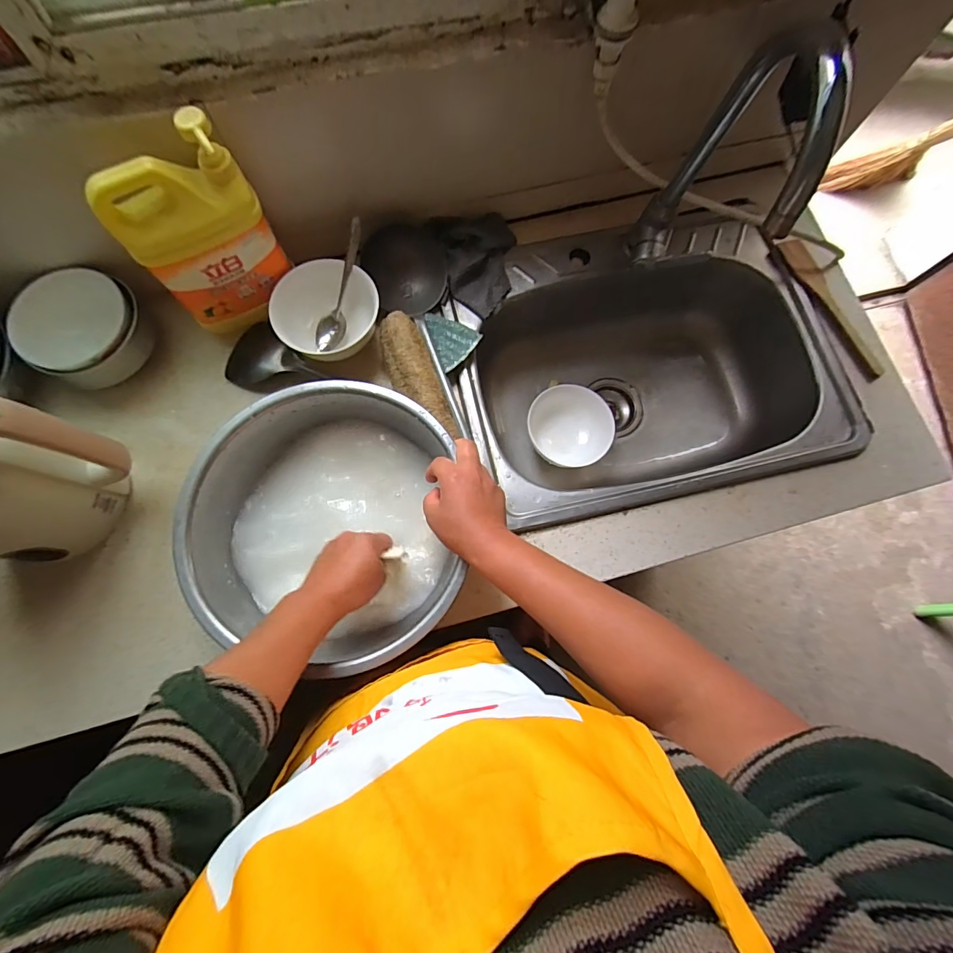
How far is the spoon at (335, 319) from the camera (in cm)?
58.4
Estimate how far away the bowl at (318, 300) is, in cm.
58.8
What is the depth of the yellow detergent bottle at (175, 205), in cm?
51.3
